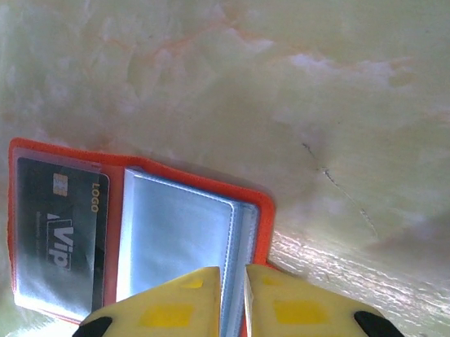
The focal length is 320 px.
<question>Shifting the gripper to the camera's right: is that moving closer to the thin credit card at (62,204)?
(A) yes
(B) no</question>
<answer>B</answer>
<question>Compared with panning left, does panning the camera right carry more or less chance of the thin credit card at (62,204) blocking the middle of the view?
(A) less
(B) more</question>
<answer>A</answer>
